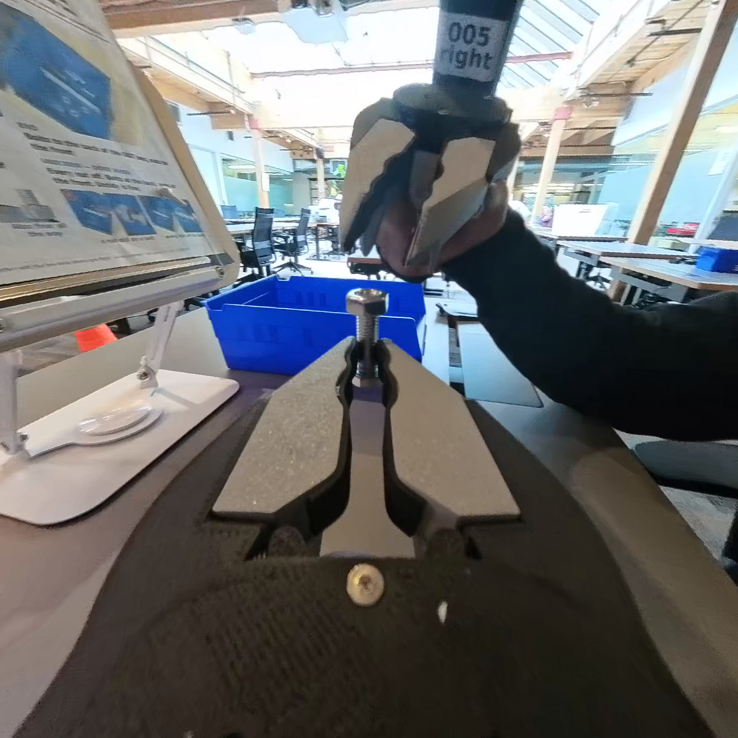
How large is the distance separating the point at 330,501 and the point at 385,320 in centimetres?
31.0

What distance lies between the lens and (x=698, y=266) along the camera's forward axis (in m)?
2.027

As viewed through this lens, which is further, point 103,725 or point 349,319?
point 349,319

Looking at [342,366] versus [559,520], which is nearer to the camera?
[559,520]

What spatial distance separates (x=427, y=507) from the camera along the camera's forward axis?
0.067 m

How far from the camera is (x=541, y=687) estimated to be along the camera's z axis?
40 millimetres

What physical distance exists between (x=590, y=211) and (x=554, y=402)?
4.864 meters

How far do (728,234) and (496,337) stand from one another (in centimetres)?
443.4

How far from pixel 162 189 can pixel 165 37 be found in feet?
21.234

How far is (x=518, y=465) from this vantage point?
75 mm

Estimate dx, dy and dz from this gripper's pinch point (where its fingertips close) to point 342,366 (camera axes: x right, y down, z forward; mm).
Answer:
(-9, 14, -43)

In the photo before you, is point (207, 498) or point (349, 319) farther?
point (349, 319)

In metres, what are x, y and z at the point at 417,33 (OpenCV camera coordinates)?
(0.655, -4.520, 4.168)

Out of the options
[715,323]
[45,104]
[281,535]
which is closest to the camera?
[281,535]

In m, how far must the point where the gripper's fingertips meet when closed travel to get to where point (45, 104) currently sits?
0.320

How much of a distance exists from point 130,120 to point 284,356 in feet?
0.921

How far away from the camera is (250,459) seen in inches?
2.98

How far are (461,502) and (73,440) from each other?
38.8 cm

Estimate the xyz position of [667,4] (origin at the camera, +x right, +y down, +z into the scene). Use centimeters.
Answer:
(300.8, -366.6, 311.7)

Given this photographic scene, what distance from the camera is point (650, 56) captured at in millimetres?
4265

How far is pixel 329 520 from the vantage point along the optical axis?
2.96 inches

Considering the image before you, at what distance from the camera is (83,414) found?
344mm

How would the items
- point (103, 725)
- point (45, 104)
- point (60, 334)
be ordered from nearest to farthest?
1. point (103, 725)
2. point (60, 334)
3. point (45, 104)

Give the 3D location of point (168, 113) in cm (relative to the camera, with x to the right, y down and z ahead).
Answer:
(-22.2, -28.3, 34.3)

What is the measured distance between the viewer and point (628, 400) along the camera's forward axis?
1.021 ft

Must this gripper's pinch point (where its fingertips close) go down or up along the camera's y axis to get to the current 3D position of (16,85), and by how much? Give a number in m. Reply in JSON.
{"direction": "up", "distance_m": 0.188}

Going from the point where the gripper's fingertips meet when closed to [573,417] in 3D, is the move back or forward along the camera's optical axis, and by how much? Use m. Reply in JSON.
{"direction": "forward", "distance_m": 0.213}
